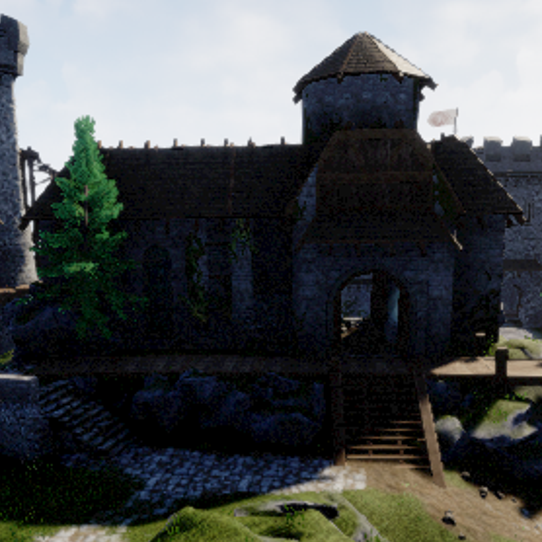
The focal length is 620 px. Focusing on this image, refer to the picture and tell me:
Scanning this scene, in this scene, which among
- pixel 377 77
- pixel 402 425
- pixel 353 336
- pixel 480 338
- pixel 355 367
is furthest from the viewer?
pixel 353 336

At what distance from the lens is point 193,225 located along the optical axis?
2805cm

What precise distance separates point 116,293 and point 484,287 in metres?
16.1

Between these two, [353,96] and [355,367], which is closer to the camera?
[355,367]

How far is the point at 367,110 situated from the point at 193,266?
33.3 ft

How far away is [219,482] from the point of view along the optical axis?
17.9 m

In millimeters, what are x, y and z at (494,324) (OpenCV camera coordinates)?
(10015, 2552, 28252)

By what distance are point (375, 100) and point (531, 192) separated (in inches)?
1442

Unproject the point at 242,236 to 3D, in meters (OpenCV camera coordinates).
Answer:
(-1.29, -1.37, 28.28)

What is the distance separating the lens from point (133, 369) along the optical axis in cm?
2391

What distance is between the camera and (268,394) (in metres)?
22.1

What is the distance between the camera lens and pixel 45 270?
81.3 ft

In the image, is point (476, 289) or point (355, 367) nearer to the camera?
point (355, 367)

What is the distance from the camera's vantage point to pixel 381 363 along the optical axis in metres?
24.7

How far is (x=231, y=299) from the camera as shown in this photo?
28.8 meters

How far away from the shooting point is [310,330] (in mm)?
25644

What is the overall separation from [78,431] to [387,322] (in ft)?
65.6

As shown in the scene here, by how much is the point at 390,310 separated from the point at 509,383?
1395 cm

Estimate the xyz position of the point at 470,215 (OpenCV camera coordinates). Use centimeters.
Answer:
(868, -225, 2799)

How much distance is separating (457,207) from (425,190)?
1390 millimetres

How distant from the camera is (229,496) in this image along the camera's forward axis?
55.8 ft

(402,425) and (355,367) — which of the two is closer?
(402,425)

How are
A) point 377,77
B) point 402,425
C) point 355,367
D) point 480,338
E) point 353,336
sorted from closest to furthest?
1. point 402,425
2. point 355,367
3. point 480,338
4. point 377,77
5. point 353,336
